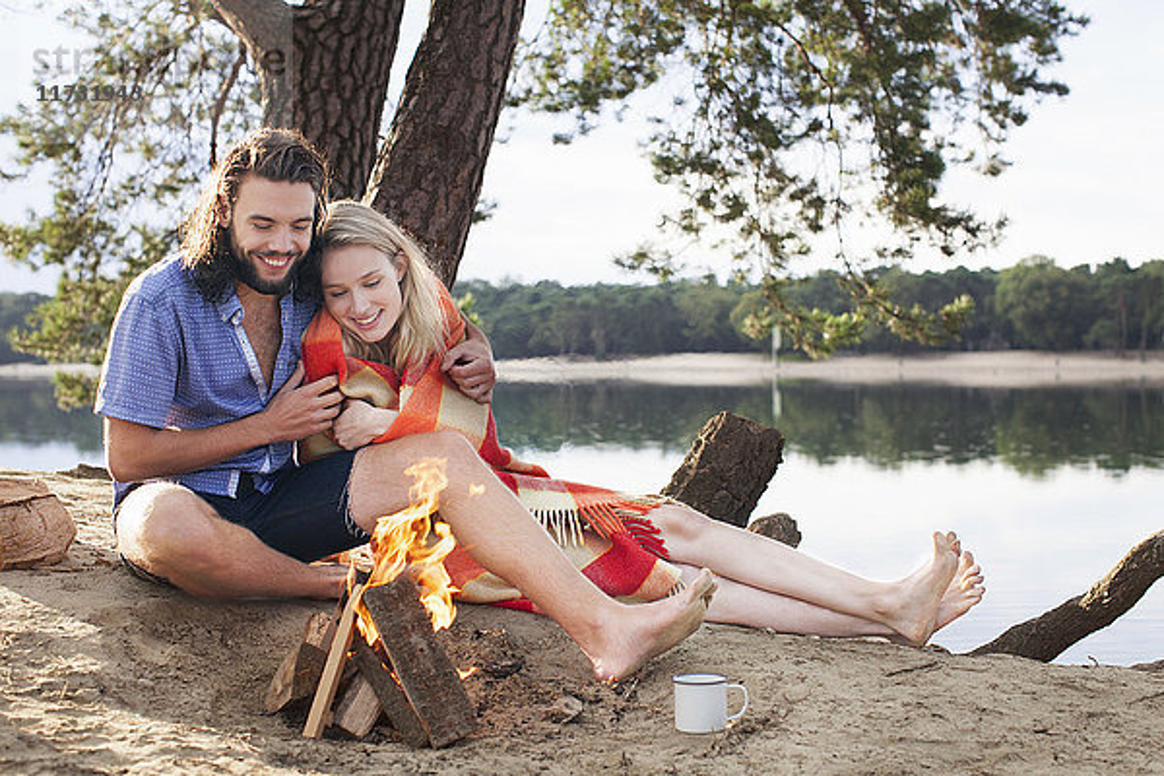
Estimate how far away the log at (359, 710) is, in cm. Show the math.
Edge pixels: (365, 677), (336, 729)
Real size ≈ 14.4 cm
Apparent size = √((365 − 336)² + (729 − 677)²) = 60 px
Focal length ≈ 1200 px
Depth = focal length × real size / apparent size = 1200 × 14.4 / 60 = 288.0 cm
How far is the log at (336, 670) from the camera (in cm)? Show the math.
Edge pixels: (361, 584), (311, 739)
Real size ≈ 39.0 cm
Apparent size = √((361 − 311)² + (739 − 584)²) = 163 px
Depth = focal length × real size / apparent size = 1200 × 39.0 / 163 = 287.1 cm
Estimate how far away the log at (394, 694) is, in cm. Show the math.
Edge pixels: (356, 638), (419, 747)
Real size ≈ 29.9 cm
Apparent size = √((419 − 356)² + (747 − 638)²) = 126 px
Depth = focal length × real size / apparent size = 1200 × 29.9 / 126 = 284.8 cm
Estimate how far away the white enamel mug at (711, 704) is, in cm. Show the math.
Edge pixels: (673, 704), (749, 704)
Real size ≈ 18.1 cm
Apparent size = 749 − 673 = 76 px
Depth = focal length × real size / apparent size = 1200 × 18.1 / 76 = 285.8 cm
